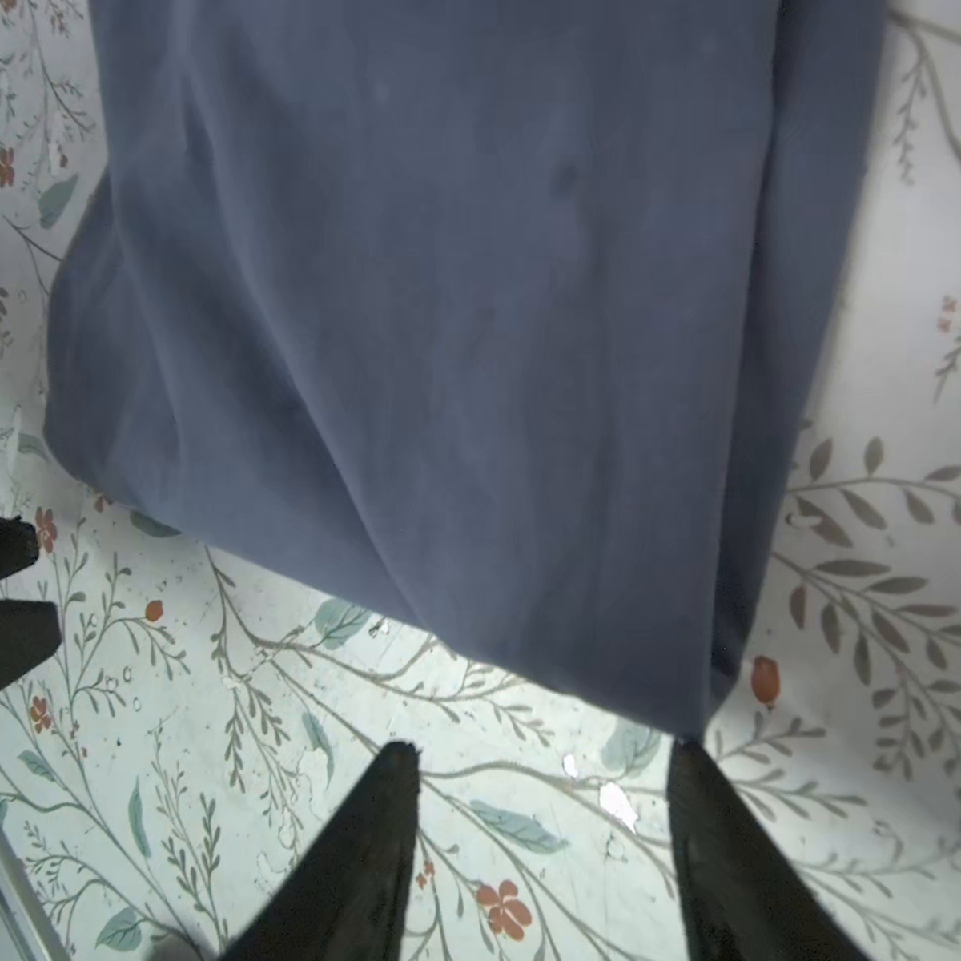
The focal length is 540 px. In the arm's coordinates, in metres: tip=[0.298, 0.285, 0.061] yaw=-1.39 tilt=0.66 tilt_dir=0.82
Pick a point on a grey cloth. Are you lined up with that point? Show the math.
Grey cloth: at (444, 291)
Going straight down, the gripper lands at: (599, 704)
Gap right in the image ≈ -0.029 m
Gap up in the image ≈ 0.090 m
Image right, in the arm's axes = (cos(yaw), sin(yaw)) = (cos(-1.39), sin(-1.39)) = (0.180, -0.984)
Image up, in the arm's axes = (-sin(yaw), cos(yaw)) = (0.984, 0.180)
Move = gap right × image right + gap up × image up = -0.029 × (0.180, -0.984) + 0.090 × (0.984, 0.180) = (0.083, 0.045) m
Goal = tip + move = (0.298, 0.285) + (0.083, 0.045) = (0.381, 0.330) m
Distance to move = √(0.083² + 0.045²) = 0.094 m
Lined up (within 0.02 m)? 0.094 ≥ 0.02, so no
